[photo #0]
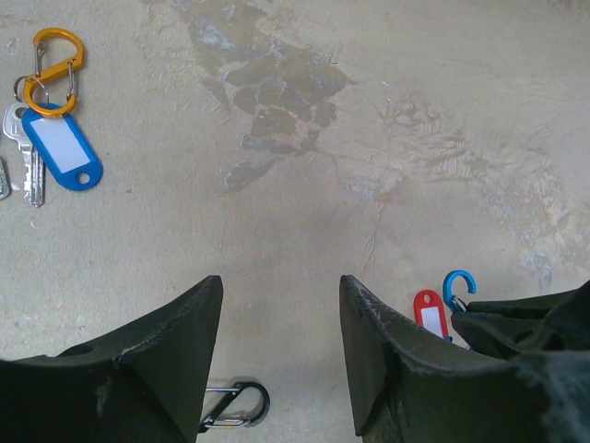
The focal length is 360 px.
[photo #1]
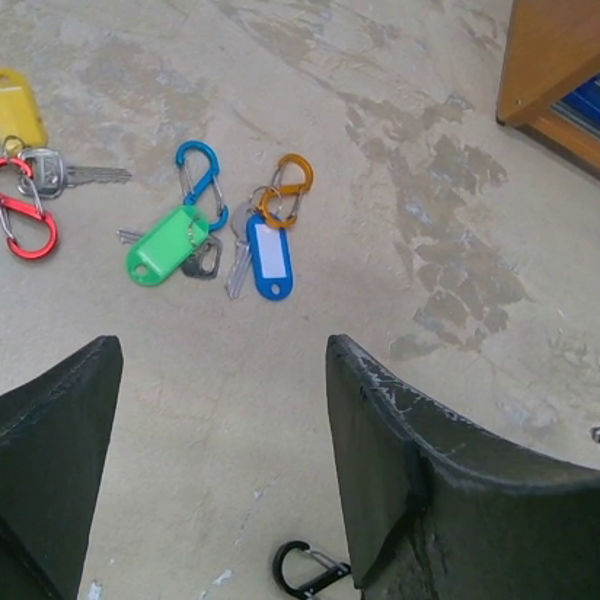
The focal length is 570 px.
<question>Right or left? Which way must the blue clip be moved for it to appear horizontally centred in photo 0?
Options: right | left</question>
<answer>left</answer>
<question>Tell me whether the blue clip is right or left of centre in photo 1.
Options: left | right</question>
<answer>left</answer>
